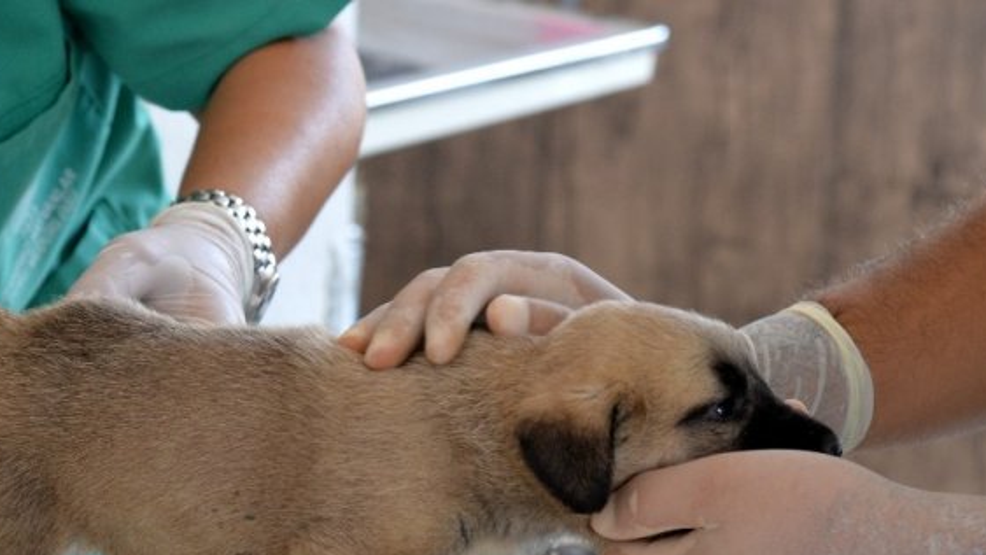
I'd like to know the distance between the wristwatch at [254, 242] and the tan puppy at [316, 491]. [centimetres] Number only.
29.0

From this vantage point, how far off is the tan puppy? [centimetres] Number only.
101.7

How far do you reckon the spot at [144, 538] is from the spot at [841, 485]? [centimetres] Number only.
27.6

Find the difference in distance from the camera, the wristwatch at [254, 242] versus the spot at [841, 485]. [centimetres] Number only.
28.6

